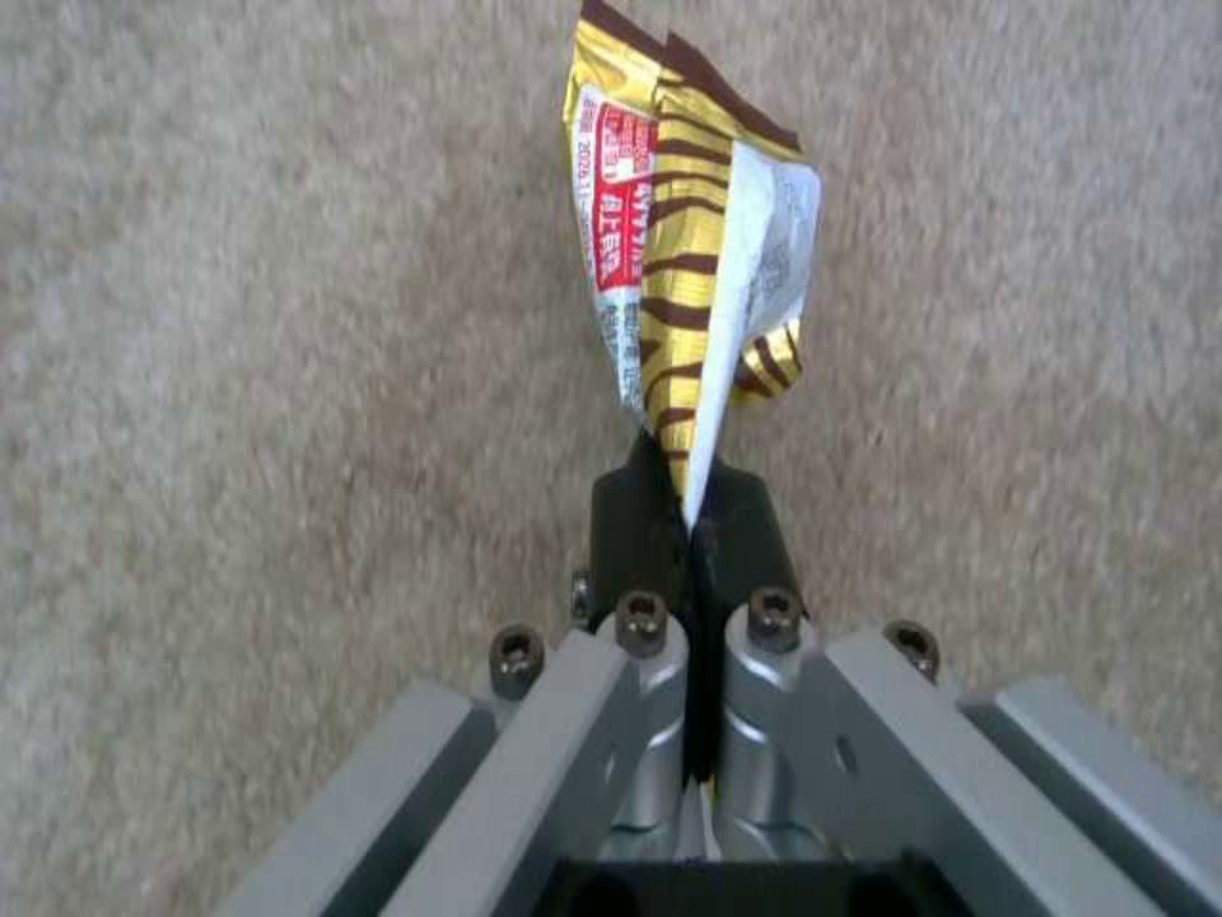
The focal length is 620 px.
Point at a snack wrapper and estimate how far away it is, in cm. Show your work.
Pixel: (694, 192)
Opposite edges: (587, 273), (814, 238)
Apparent span = √((814 − 587)² + (273 − 238)²) = 230 px
Real span ≈ 4.5 cm
Depth = focal length × real span ÷ apparent span = 620 × 4.5 ÷ 230 = 12.1 cm
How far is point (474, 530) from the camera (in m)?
0.14
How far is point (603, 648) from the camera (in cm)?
8.3
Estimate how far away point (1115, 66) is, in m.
0.17
